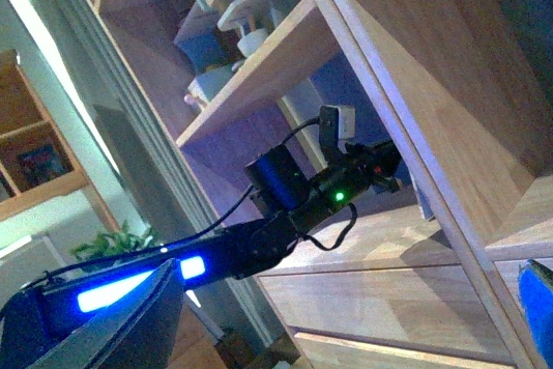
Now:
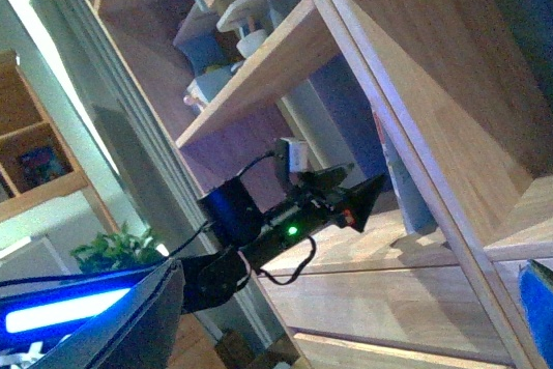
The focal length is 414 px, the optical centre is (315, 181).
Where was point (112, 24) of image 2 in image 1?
[112, 23]
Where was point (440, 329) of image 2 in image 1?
[441, 328]
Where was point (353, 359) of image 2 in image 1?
[354, 358]
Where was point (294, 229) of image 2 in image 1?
moved
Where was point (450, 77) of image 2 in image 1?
[452, 76]
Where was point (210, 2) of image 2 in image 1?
[211, 1]
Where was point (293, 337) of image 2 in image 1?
[294, 336]
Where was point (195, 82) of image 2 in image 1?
[195, 81]
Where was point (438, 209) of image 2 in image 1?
[439, 208]
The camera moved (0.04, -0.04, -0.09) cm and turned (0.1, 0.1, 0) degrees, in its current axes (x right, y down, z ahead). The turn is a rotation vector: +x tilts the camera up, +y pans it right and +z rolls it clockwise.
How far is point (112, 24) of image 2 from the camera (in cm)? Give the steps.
In image 1: (112, 23)
Lens distortion: small
With the camera's turn undone = (112, 23) rotated by (-0.1, -0.1, 0) degrees = (111, 24)
Parallax in x = 111 - 112 = -1 px, too small to triangulate
Estimated depth ~ 86.9 cm
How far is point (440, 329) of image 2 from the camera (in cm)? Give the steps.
In image 1: (441, 328)
Lens distortion: small
With the camera's turn undone = (441, 328) rotated by (-0.1, -0.1, 0) degrees = (440, 329)
Parallax in x = 440 - 440 = 0 px, too small to triangulate
Estimated depth ~ 58.2 cm
